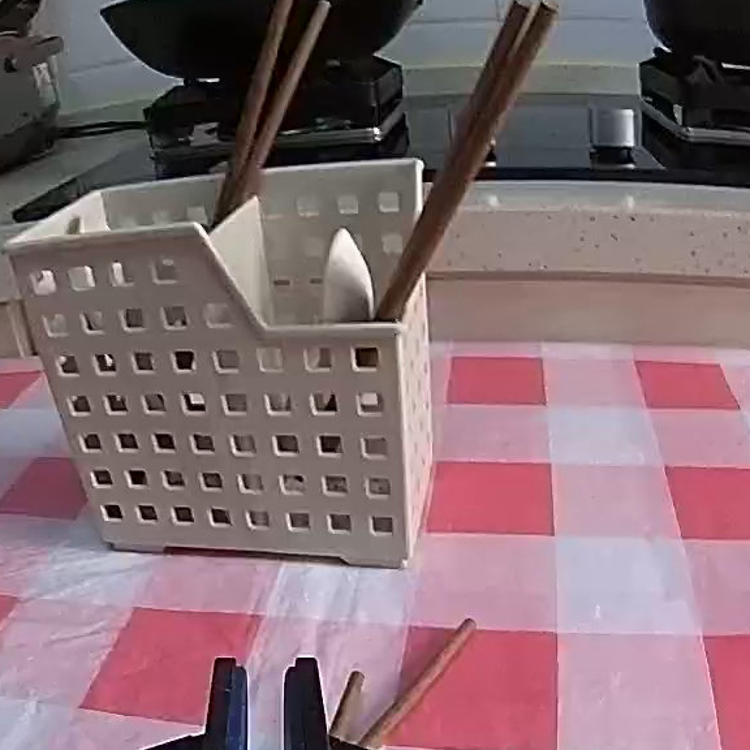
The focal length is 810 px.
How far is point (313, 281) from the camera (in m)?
0.339
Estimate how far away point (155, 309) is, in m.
0.283
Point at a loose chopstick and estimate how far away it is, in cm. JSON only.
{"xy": [406, 701], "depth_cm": 25.9}
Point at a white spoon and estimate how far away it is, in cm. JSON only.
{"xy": [345, 276], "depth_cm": 26.2}
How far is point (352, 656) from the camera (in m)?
0.287
